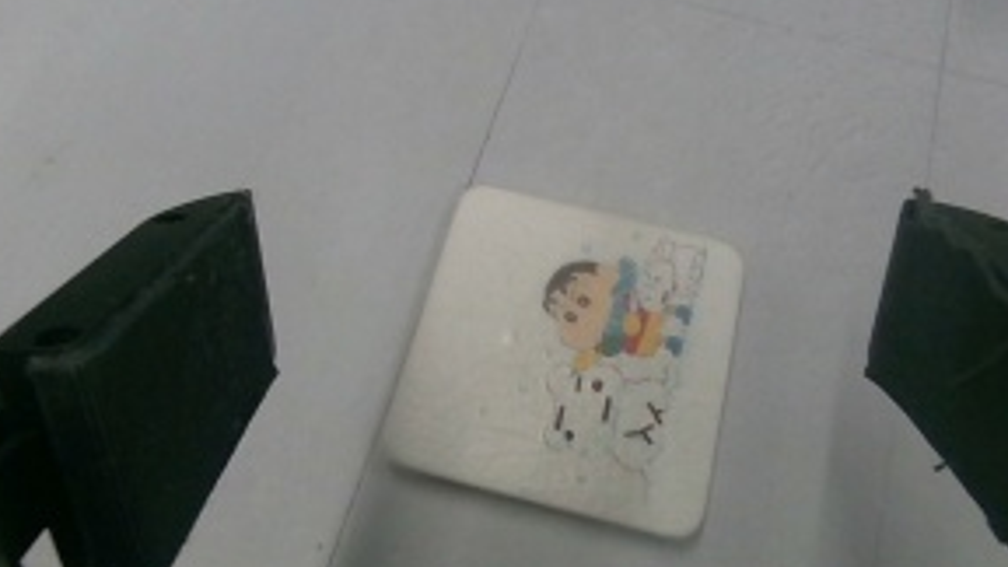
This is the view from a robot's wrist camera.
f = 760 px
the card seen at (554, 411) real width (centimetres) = 5.9
